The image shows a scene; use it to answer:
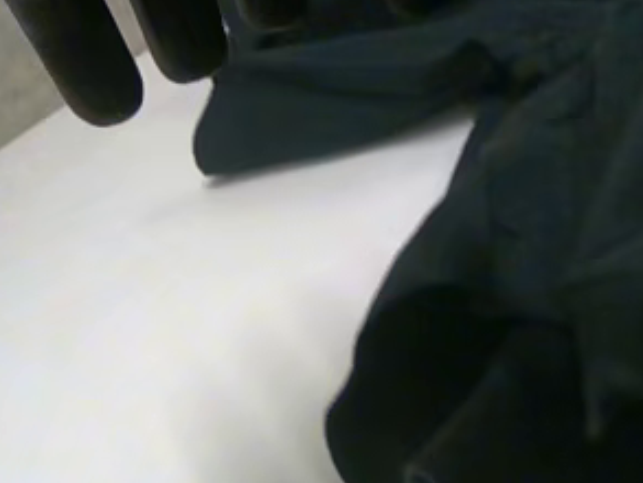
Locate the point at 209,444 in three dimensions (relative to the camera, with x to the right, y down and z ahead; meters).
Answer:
(-0.037, 0.069, 0.299)

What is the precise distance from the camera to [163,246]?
0.438m

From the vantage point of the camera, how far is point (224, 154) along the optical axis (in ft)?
1.485

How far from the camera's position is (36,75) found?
2.413 feet

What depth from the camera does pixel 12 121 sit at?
0.739m

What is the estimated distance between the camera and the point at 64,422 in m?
0.358

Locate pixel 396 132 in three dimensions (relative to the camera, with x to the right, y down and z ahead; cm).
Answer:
(3.6, -5.1, 40.3)

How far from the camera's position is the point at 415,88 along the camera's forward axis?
15.22 inches

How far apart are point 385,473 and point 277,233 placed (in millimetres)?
176

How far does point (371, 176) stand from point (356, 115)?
1.53 inches

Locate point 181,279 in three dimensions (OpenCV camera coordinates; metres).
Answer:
(-0.063, 0.017, 0.401)

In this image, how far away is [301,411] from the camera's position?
0.947 feet

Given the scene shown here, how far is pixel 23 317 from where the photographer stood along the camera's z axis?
0.455m

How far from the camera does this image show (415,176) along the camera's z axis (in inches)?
14.36
